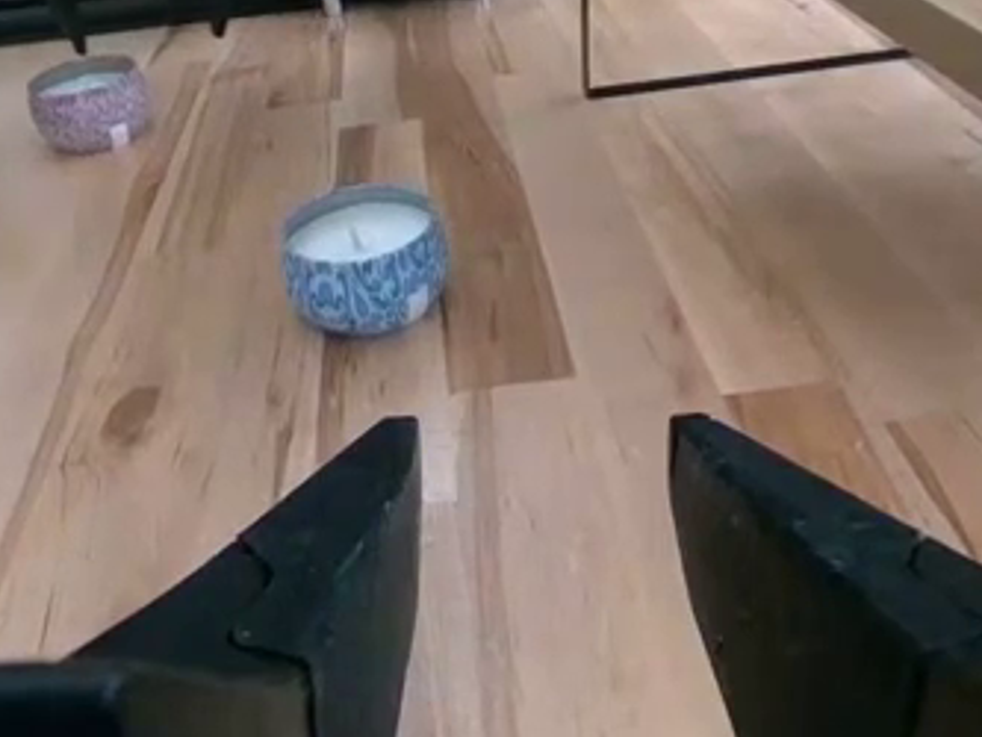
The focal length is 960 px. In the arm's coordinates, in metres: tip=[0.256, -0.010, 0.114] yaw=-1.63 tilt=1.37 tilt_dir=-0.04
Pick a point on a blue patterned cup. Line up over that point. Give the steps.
Blue patterned cup: at (364, 240)
Going straight down, the gripper lands: below the picture
Offset right in the picture: about -0.061 m
Offset up in the picture: about 0.231 m
Picture right, in the arm's axes = (cos(yaw), sin(yaw)) = (cos(-1.63), sin(-1.63)) = (-0.059, -0.998)
Picture up, in the arm's axes = (-sin(yaw), cos(yaw)) = (0.998, -0.059)
Move = offset right * picture right + offset up * picture up = -0.061 * (-0.059, -0.998) + 0.231 * (0.998, -0.059) = (0.234, 0.047) m
Goal = tip + move = (0.256, -0.010) + (0.234, 0.047) = (0.490, 0.037) m
Distance to move = sqrt(0.234^2 + 0.047^2) = 0.239 m
Lined up to begin with (within 0.02 m)? 0.239 >= 0.02, so no
